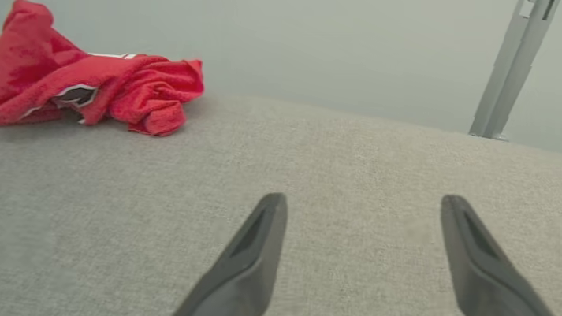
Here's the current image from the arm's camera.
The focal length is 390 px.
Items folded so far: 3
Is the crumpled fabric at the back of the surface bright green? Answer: No, it's red.
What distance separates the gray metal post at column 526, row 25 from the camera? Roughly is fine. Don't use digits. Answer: twenty-four inches
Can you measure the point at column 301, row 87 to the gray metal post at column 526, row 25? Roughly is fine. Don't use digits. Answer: sixteen inches
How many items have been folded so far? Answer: So far, 3 items have been folded.
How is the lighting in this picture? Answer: The lighting is soft and even, with no harsh shadows.
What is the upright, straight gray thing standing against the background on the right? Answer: It looks like a gray metal post.
